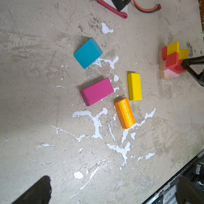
<question>What would it take, sideways and vertically, for the arm to point at the tan slab near 160,58?
[A] left 0.141m and down 0.050m [B] right 0.141m and down 0.050m [C] left 0.141m and up 0.050m [D] right 0.141m and up 0.050m</question>
<answer>[D] right 0.141m and up 0.050m</answer>
<question>Sideways adjustment for the pink block near 171,73?
[A] right 0.172m [B] left 0.172m</question>
<answer>[A] right 0.172m</answer>
<question>Approach-axis distance from fingertips to the yellow bar near 134,86, please.
[A] 0.140m [B] 0.221m [C] 0.348m [D] 0.549m</question>
<answer>[B] 0.221m</answer>
<question>Sideways and up-down adjustment to point the claw at the magenta block near 97,91?
[A] left 0.027m and up 0.014m [B] right 0.027m and up 0.014m</question>
<answer>[A] left 0.027m and up 0.014m</answer>
<question>Looking at this frame, how far are the fingertips from the teal block near 88,53?
[A] 0.091m [B] 0.201m</question>
<answer>[B] 0.201m</answer>
<question>Along the gripper frame's vertical axis, how far is the yellow bar near 134,86 from where the gripper points?</question>
<answer>Up 0.006m</answer>
<question>sideways move needed to align with the yellow bar near 134,86?
[A] left 0.051m [B] right 0.051m</question>
<answer>[B] right 0.051m</answer>
